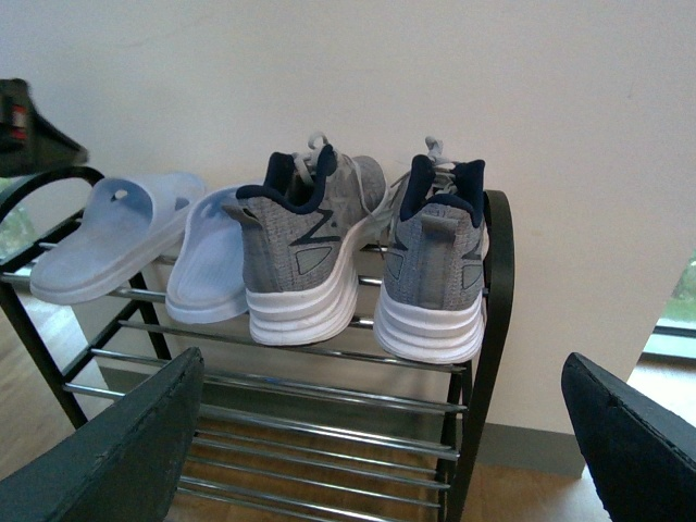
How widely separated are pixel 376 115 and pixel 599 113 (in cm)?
23.8

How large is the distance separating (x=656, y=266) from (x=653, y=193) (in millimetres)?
100

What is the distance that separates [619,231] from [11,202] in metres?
0.67

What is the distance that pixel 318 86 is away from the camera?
0.50m

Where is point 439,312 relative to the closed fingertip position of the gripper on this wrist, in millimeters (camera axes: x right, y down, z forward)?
(54, 9, 194)

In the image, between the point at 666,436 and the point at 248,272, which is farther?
the point at 248,272

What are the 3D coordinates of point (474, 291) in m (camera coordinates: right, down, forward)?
(0.087, 0.018, 0.297)

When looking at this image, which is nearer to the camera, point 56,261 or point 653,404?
point 653,404

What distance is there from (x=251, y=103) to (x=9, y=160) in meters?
0.28

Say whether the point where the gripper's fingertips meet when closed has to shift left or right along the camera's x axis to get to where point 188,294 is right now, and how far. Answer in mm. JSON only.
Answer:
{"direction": "left", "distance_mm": 149}

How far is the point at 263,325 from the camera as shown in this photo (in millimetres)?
333

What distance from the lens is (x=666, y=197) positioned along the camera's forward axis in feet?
1.59

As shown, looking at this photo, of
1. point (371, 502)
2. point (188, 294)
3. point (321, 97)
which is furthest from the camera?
point (371, 502)

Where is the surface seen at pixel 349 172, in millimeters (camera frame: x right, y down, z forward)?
(1, -86, 397)

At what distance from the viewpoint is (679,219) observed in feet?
1.62

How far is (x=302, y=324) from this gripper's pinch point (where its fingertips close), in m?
0.23

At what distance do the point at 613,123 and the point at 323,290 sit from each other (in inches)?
14.57

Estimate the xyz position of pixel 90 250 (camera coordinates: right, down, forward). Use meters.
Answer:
(-0.248, -0.015, 0.414)

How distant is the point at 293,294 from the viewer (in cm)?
31.5

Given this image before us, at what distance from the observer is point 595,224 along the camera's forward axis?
51.3cm

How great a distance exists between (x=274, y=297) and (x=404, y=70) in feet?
1.00

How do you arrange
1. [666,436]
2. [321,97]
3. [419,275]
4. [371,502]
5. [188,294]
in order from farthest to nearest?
[371,502] → [321,97] → [188,294] → [419,275] → [666,436]

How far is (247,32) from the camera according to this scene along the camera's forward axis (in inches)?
18.99

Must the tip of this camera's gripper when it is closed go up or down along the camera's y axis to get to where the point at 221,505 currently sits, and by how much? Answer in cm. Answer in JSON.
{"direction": "down", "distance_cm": 40.3}

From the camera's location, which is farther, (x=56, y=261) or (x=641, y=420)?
(x=56, y=261)

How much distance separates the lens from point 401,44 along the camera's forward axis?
1.508 feet

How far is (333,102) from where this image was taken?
1.650 feet
